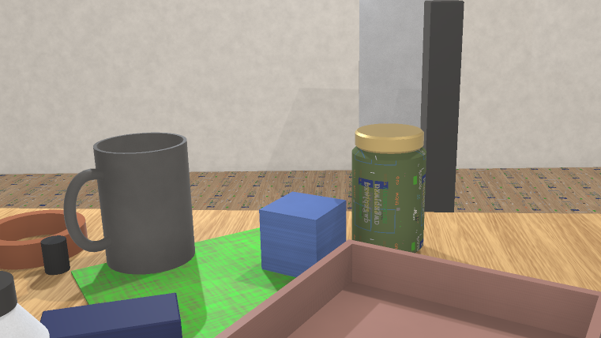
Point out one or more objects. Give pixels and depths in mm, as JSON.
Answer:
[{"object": "cap", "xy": [55, 255], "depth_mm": 557}, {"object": "cube", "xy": [300, 231], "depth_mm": 526}, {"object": "jar", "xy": [388, 185], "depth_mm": 546}]

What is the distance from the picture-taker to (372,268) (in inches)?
20.06

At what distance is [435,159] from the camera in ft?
6.485

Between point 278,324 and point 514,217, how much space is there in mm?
357

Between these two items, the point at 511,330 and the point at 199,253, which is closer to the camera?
the point at 511,330

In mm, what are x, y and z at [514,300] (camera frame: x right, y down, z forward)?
(157, 96, 451)

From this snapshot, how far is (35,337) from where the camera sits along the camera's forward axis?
11.88 inches

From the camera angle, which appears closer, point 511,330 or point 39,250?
point 511,330

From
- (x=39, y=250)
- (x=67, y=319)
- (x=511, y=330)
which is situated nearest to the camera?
(x=67, y=319)

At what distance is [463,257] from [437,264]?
0.112 m

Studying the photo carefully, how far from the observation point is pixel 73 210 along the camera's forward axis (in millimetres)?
524

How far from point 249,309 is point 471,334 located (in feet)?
0.556

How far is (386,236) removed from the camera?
56.0 cm

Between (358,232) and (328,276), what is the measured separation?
100 mm

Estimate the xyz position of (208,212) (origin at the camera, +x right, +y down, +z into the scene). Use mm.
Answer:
(-108, 50, 715)

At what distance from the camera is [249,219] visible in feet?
2.263

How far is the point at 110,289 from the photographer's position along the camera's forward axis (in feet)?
1.728

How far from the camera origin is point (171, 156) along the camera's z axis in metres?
0.540
